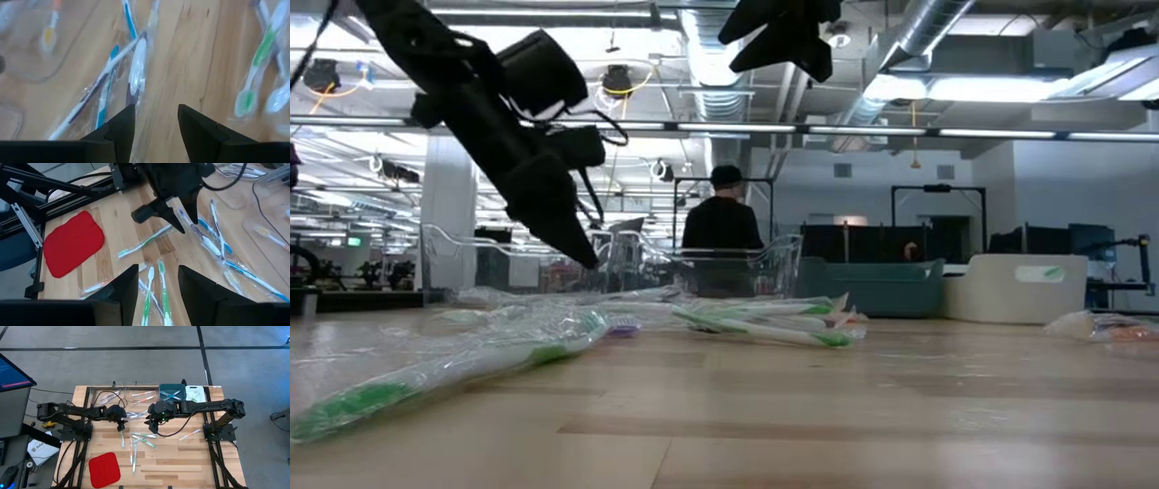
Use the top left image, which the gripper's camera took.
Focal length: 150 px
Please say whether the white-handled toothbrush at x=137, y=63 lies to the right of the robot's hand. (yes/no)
No
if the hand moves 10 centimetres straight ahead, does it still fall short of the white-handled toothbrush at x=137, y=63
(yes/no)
No
